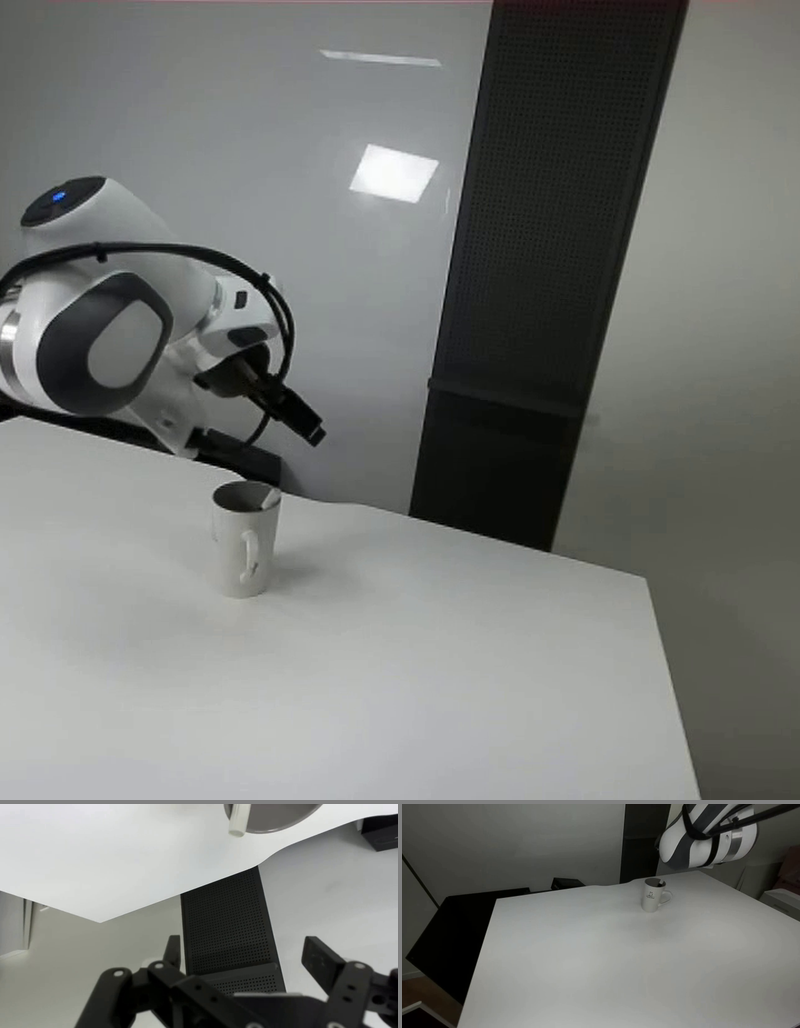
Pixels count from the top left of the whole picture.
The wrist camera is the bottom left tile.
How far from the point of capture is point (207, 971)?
76.4 cm

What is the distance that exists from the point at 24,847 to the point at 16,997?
126.4 cm

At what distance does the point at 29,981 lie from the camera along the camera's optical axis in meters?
1.24

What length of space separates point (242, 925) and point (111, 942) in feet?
2.09

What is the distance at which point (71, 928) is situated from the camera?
1216mm

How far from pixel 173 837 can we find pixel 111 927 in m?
0.82

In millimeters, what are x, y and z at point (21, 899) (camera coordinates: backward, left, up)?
(-1386, 1082, 104)

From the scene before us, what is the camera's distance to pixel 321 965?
0.14 m

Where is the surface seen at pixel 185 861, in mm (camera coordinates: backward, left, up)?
(-459, 30, 111)

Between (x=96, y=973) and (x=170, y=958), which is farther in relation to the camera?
(x=96, y=973)

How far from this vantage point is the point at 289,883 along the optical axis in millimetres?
775

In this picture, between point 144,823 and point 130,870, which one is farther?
point 130,870

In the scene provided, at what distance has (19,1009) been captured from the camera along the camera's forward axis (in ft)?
3.96

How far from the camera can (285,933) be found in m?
0.73

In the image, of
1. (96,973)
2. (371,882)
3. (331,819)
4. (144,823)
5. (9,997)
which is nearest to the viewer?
(144,823)

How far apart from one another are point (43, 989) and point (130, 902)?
942 millimetres

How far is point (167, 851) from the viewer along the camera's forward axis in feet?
1.39

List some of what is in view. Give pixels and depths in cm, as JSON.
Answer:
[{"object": "marker", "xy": [240, 819], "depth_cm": 17.6}]
